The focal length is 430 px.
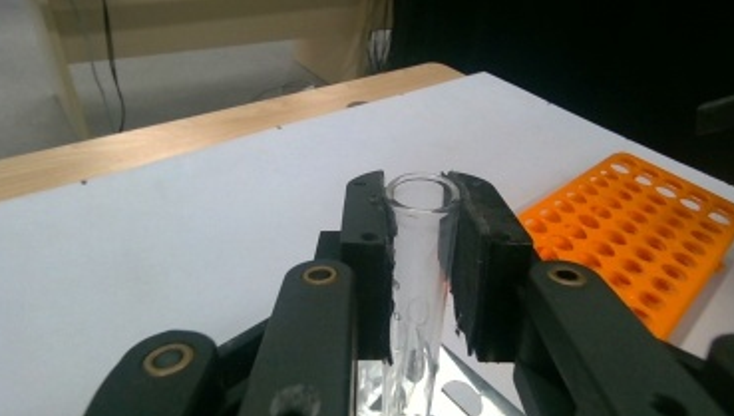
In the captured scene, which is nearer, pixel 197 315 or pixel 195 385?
pixel 195 385

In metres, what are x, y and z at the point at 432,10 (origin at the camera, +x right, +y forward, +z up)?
(0.225, 1.467, 0.676)

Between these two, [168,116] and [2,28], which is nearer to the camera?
[168,116]

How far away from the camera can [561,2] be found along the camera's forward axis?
117.1 cm

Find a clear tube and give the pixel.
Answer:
(414, 263)

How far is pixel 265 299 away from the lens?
0.31 m

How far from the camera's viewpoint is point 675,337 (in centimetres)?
32.5

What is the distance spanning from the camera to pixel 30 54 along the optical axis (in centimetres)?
210.4

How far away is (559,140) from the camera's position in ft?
1.81

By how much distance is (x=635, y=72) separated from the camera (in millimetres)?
1054

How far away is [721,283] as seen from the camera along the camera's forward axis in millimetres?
376

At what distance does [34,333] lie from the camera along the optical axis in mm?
266

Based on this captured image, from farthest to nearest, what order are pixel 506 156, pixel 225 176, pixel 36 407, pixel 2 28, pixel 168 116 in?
pixel 2 28, pixel 168 116, pixel 506 156, pixel 225 176, pixel 36 407

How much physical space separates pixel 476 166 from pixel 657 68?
2.720 ft

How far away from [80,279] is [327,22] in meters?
1.73

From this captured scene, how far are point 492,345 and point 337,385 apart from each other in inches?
1.71

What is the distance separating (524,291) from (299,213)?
1.046ft

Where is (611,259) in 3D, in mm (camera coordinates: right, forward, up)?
(178, 310, -38)
